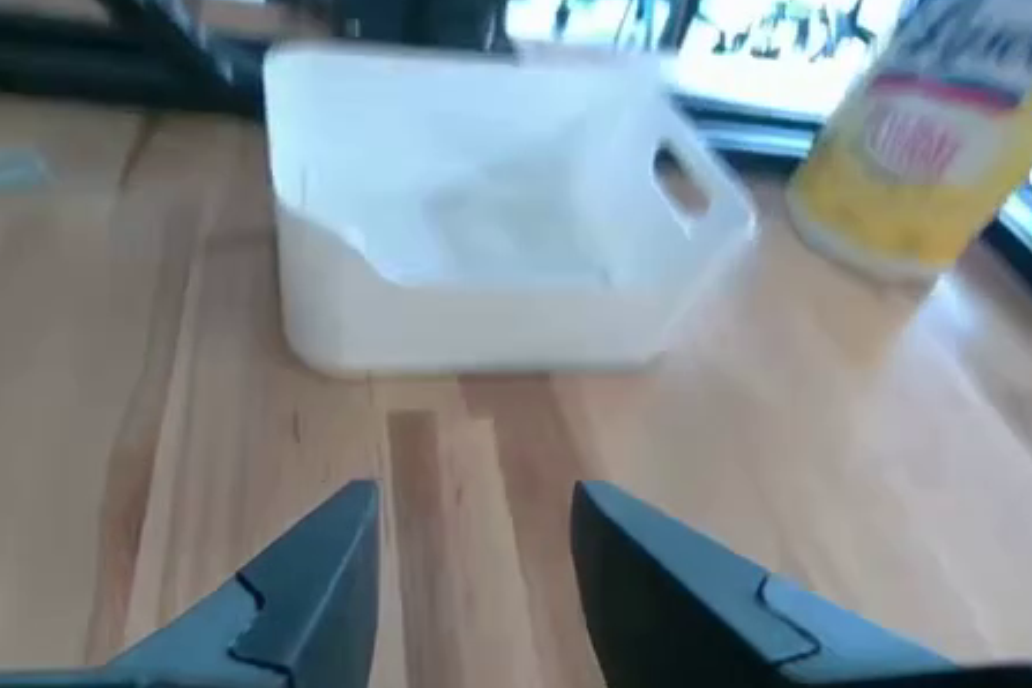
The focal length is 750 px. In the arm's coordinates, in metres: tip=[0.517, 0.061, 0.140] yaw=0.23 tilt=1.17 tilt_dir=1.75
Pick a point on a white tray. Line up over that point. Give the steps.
White tray: pixel (497, 206)
Where the gripper would land: below the image
Offset right in the image ~ 0.049 m
Offset up in the image ~ 0.303 m
Image right, in the arm's axes = (cos(yaw), sin(yaw)) = (cos(0.23), sin(0.23)) = (0.974, 0.228)
Image up, in the arm's axes = (-sin(yaw), cos(yaw)) = (-0.228, 0.974)
Move = offset right * image right + offset up * image up = 0.049 * (0.974, 0.228) + 0.303 * (-0.228, 0.974) = (-0.021, 0.306) m
Goal = tip + move = (0.517, 0.061) + (-0.021, 0.306) = (0.496, 0.367) m
Distance to move = sqrt((-0.021)**2 + 0.306**2) = 0.307 m
Lined up already (within 0.02 m)? 0.307 >= 0.02, so no
